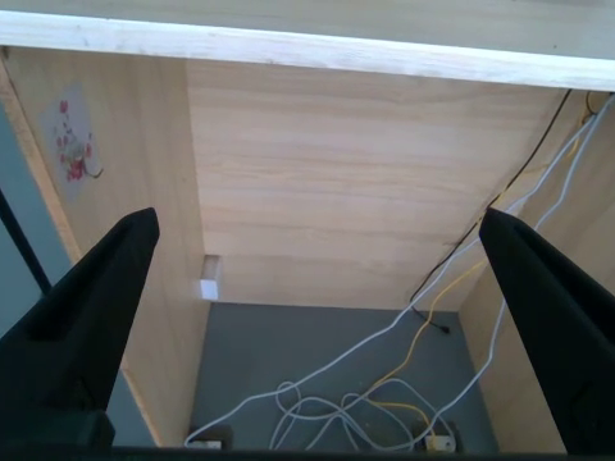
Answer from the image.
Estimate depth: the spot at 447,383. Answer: 110.7 centimeters.
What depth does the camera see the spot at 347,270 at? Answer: 111.3 centimeters.
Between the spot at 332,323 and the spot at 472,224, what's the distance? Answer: 43.9 centimeters.
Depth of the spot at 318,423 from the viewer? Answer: 101.1 centimeters.
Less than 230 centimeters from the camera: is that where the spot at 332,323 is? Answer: Yes.
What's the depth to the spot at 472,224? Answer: 102.0 centimeters.
